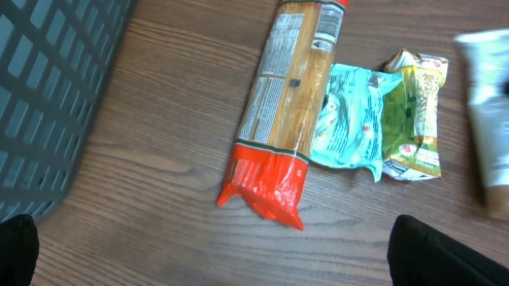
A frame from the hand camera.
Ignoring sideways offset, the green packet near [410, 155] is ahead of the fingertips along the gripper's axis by eight inches.
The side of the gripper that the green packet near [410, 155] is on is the right.
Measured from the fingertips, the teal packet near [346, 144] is eleven inches away.
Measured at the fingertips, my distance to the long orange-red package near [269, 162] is nine inches.
